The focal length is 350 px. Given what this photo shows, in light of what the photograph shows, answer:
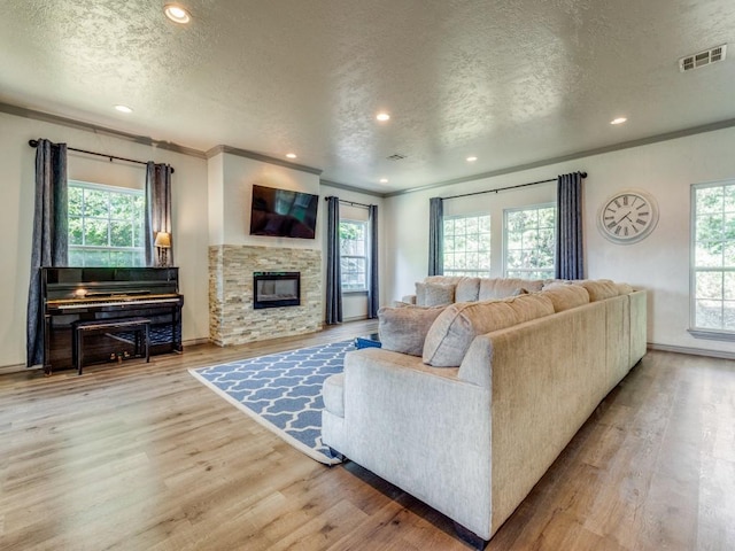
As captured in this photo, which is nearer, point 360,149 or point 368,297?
point 360,149

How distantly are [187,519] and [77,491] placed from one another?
0.72m

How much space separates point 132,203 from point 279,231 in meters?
1.99

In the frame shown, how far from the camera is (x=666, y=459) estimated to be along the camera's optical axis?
6.81 feet

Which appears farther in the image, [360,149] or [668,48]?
[360,149]

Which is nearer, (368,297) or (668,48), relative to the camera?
(668,48)

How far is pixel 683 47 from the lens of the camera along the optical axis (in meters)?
2.70

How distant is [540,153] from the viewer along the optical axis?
17.3 feet

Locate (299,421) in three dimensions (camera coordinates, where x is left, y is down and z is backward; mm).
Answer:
(513, 1099, -2600)

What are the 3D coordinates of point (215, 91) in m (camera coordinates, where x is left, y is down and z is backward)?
(1.48, -1.79, -3.37)

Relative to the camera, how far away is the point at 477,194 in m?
6.53

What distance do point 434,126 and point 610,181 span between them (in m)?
2.85

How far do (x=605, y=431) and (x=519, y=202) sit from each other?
171 inches

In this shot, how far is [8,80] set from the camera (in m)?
3.20

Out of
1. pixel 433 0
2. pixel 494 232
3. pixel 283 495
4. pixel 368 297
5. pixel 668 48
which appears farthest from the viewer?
pixel 368 297

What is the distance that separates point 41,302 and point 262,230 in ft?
8.82

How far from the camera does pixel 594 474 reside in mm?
1936

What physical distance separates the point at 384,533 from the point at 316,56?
10.5 ft

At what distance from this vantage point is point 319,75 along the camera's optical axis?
10.1 ft

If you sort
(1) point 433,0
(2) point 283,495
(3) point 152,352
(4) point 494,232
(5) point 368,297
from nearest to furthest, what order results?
(2) point 283,495, (1) point 433,0, (3) point 152,352, (4) point 494,232, (5) point 368,297

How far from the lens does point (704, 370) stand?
3773mm

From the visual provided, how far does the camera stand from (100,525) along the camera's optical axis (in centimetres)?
157

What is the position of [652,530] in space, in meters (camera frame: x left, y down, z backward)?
(-1.25, 1.12, -1.52)
